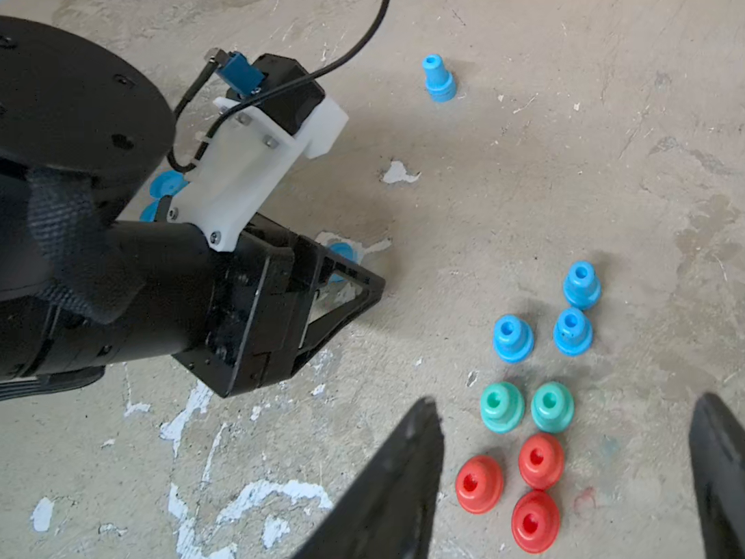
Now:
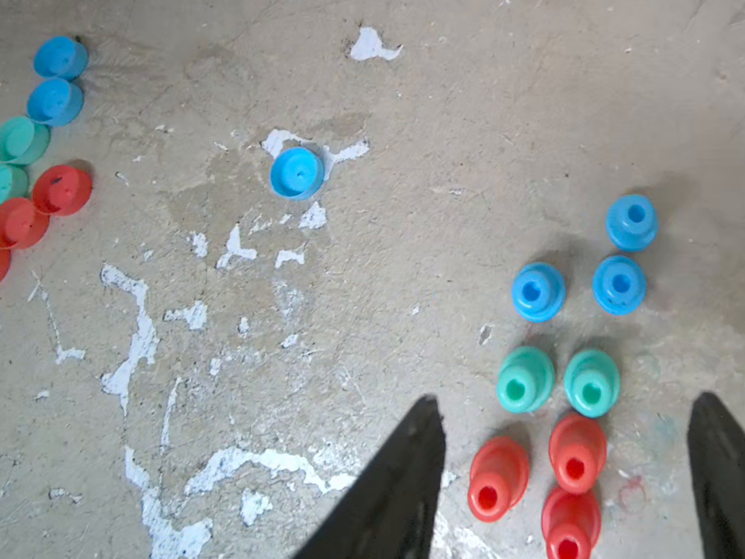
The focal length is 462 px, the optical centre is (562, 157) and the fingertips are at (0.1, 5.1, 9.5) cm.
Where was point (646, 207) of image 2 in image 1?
[589, 268]
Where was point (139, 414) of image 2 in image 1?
[187, 456]
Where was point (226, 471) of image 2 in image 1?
[254, 501]
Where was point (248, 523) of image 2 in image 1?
[267, 545]
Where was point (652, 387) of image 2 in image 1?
[599, 414]
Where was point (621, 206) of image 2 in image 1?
[572, 270]
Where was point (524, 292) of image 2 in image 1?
[501, 330]
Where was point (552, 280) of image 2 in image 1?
[522, 327]
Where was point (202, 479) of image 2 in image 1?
[233, 509]
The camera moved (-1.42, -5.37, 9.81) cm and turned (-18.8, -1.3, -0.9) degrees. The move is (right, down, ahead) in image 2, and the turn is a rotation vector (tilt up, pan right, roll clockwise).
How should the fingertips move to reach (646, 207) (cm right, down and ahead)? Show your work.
Match in image 1: (589, 268)
Lens distortion: small, but non-square pixels can throw off triangulation
Depth by eye ≈ 20.7 cm
Right of the camera = (x − centre x) × depth ÷ focal length = (646 − 562) × 20.7 ÷ 462 = 3.8 cm
Down from the camera = (y − centre y) × depth ÷ focal length = (207 − 157) × 20.7 ÷ 462 = 2.2 cm
Offset = (right, down, depth) − fingertips = (3.8, 2.2, 20.7) − (0.1, 5.1, 9.5) = (3.7, -2.9, 11.2) cm
Between the fingers? no
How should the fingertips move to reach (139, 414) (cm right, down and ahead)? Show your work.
Match in image 1: (187, 456)
Lens distortion: small
Corrected for the turn = (187, 456) rotated by (18.8, 1.3, 0.9) degrees = (249, 265)
Parallax in y = 265 − 414 = -149 px
Pixels from centre = 265 − 157 = 108 px
Depth = (focal length × move down − pixels from centre × move ahead) ÷ parallax = (462 × (-5.37) − 108 × 9.81) ÷ (-149) = (-2480.94 − 1059.48) ÷ (-149) = -3540.42 ÷ (-149) = 23.8 cm
Right of the camera ≈ -21.9 cm
Down from the camera ≈ 12.4 cm
Offset = (right, down, depth) − fingertips = (-21.9, 12.4, 23.8) − (0.1, 5.1, 9.5) = (-22.0, 7.3, 14.3) cm
Between the fingers? no
